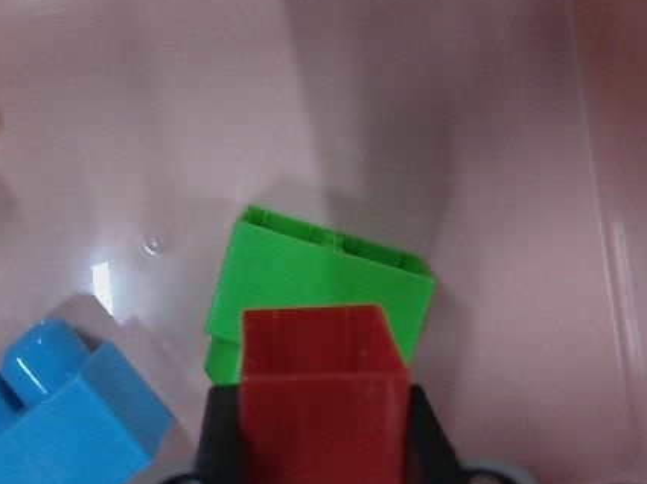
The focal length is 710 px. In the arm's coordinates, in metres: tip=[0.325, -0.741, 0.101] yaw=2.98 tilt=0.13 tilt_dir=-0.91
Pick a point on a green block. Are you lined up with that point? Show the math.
Green block: at (285, 264)
Where the gripper would land: (315, 428)
Gap right in the picture ≈ -0.010 m
Gap up in the picture ≈ 0.028 m
Picture right, in the arm's axes = (cos(yaw), sin(yaw)) = (cos(2.98), sin(2.98)) = (-0.987, 0.161)
Picture up, in the arm's axes = (-sin(yaw), cos(yaw)) = (-0.161, -0.987)
Move = gap right · picture right + gap up · picture up = -0.010 · (-0.987, 0.161) + 0.028 · (-0.161, -0.987) = (0.005, -0.029) m
New position = tip + move = (0.325, -0.741) + (0.005, -0.029) = (0.330, -0.770) m
Length of the move = √(0.005² + (-0.029)²) = 0.029 m
Lined up (within 0.02 m)? 0.029 ≥ 0.02, so no
